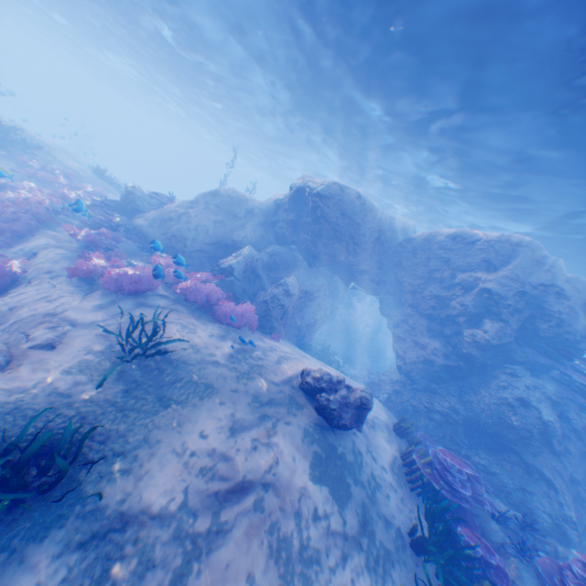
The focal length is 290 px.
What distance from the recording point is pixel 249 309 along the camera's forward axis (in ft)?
34.5

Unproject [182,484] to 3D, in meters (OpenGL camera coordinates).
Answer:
(-1.77, -3.07, -4.69)

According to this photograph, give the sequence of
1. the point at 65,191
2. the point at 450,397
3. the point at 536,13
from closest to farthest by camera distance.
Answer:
the point at 536,13
the point at 450,397
the point at 65,191

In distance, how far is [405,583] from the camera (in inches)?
221

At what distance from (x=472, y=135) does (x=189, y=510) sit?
49.7 ft

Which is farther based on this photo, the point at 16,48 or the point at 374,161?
the point at 16,48

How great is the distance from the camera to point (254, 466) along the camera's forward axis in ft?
17.5

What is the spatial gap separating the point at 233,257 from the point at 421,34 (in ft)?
31.6

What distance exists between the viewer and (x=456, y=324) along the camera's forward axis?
461 inches

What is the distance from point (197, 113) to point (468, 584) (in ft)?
139

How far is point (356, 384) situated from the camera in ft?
37.8

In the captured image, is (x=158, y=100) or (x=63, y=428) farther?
(x=158, y=100)

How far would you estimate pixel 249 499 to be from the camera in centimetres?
491

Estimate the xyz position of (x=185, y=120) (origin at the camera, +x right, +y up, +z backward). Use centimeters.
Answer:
(-1571, 2520, -4278)

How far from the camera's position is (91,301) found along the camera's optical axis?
805cm

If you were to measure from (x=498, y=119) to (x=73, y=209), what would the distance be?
46.7 feet

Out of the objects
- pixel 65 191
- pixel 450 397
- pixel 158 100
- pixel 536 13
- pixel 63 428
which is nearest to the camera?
pixel 63 428

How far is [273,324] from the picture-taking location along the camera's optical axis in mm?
11625

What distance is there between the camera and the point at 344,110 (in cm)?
1552

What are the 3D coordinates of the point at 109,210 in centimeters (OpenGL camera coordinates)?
(-828, 374, -1321)

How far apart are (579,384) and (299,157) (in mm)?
26250

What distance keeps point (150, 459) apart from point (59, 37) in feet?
177
